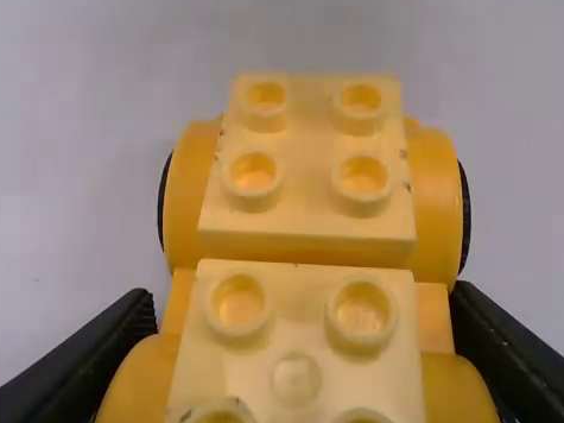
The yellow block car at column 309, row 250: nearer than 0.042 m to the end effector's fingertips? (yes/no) yes
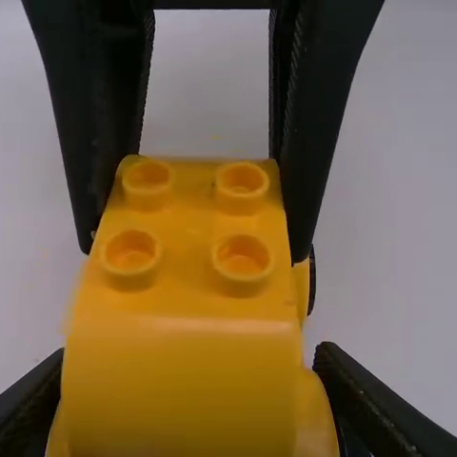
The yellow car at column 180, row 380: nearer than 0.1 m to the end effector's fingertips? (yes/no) yes
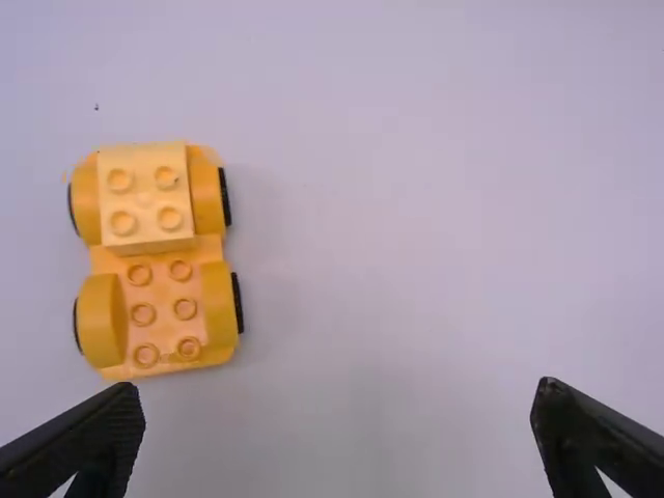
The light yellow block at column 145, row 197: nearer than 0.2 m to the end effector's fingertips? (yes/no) yes
